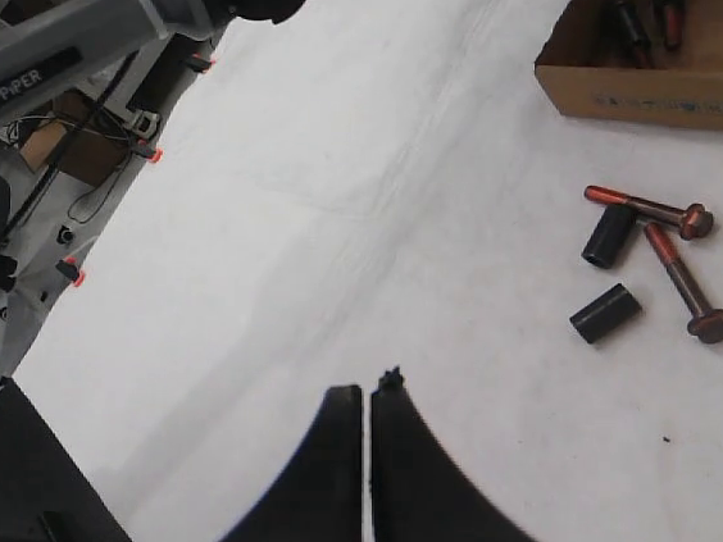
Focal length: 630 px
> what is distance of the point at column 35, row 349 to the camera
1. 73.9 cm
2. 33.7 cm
1
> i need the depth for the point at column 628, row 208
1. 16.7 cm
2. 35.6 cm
2
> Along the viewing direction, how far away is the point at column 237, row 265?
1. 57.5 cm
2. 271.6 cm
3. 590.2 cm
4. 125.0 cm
1
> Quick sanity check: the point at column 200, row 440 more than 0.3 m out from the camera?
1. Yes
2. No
1
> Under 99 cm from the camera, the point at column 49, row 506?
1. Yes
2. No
1
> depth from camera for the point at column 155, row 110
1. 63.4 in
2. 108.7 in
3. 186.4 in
2
